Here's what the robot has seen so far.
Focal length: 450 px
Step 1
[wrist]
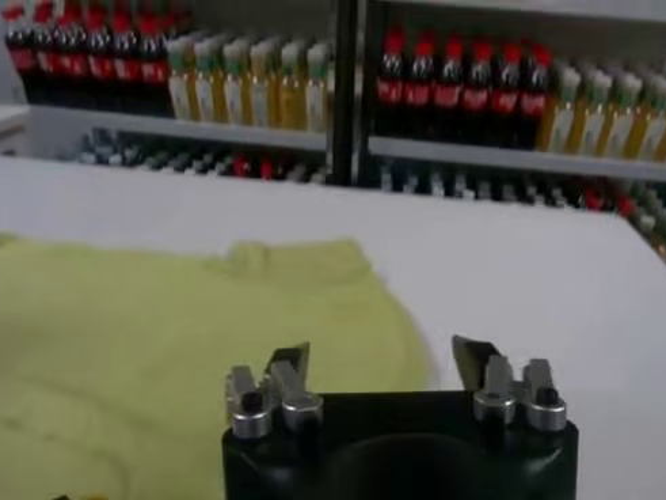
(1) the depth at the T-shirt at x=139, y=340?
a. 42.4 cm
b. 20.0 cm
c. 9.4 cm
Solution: a
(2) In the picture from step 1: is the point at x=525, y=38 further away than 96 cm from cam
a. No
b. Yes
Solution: b
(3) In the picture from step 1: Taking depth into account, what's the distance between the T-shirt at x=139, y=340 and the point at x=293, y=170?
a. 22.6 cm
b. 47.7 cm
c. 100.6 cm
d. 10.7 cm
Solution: c
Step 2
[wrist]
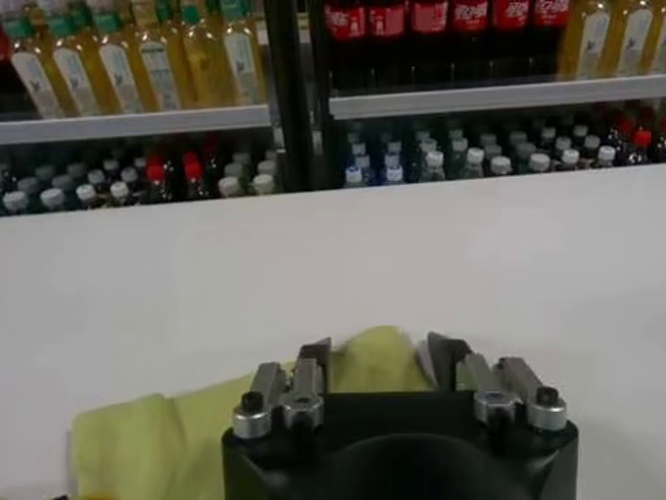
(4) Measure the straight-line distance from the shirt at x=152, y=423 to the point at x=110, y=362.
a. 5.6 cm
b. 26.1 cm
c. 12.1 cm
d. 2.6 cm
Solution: a
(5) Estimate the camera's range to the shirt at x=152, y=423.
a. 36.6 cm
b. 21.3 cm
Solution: b
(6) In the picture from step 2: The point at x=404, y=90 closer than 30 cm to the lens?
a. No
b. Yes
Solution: a
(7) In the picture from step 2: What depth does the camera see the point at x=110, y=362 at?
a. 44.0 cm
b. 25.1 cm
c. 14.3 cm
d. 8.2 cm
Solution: b
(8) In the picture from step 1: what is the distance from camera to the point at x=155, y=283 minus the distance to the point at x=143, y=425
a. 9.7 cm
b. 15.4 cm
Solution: b
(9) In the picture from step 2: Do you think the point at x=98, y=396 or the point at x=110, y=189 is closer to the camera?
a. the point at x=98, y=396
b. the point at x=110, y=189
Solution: a
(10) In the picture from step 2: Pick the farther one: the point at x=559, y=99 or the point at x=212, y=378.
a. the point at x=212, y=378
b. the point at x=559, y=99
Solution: b
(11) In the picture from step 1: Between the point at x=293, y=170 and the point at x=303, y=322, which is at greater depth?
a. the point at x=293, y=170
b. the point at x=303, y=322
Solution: a
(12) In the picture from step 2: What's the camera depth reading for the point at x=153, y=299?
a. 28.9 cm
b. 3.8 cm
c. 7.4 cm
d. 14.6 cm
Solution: a
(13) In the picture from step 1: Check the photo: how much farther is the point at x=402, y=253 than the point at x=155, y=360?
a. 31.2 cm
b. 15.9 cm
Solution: b
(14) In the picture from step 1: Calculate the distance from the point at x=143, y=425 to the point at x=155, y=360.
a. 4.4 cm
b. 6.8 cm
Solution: b
